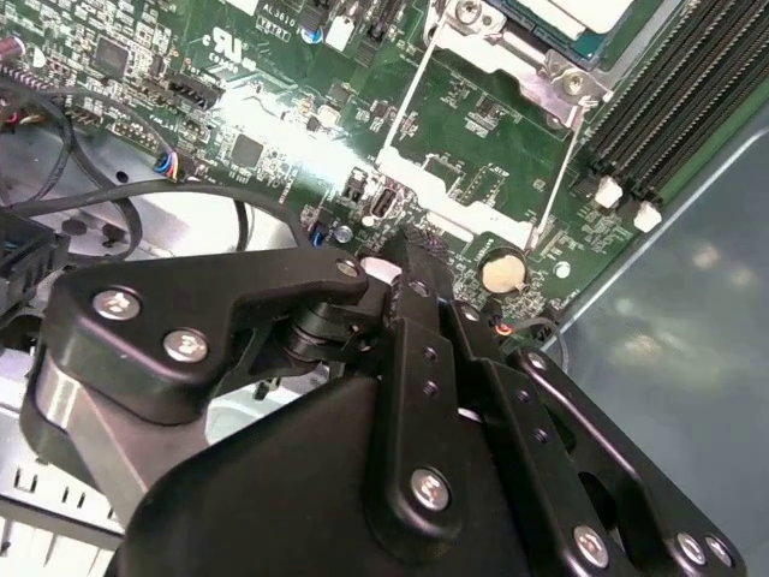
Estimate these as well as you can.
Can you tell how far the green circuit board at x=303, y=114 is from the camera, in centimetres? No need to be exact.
19
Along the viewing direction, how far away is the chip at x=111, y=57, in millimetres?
177
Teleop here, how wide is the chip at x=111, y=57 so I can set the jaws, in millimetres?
12
